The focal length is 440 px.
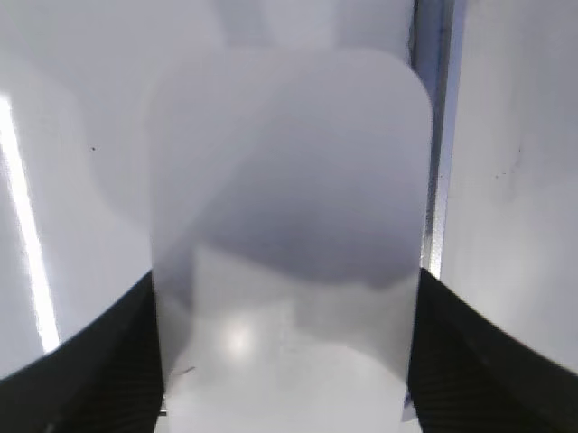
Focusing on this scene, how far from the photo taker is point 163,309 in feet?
0.339

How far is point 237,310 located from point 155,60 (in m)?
0.118

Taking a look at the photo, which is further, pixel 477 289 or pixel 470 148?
pixel 477 289

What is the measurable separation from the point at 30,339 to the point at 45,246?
0.178 feet

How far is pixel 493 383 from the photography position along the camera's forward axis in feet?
0.222

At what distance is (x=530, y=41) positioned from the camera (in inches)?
7.15

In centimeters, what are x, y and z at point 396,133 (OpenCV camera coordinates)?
(2.4, -1.5, 10.1)

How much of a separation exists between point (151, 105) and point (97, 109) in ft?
0.075

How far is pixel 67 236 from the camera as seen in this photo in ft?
0.681

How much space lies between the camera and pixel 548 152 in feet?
0.647

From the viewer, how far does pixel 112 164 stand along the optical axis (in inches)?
7.71

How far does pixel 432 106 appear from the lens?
18.2cm

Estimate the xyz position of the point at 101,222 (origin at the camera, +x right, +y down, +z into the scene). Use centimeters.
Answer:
(-8.7, 1.0, 20.5)

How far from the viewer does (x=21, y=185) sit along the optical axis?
0.200 m

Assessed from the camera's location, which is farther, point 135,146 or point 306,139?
point 135,146

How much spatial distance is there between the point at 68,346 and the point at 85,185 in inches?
5.23

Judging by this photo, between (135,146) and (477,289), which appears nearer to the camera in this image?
(135,146)
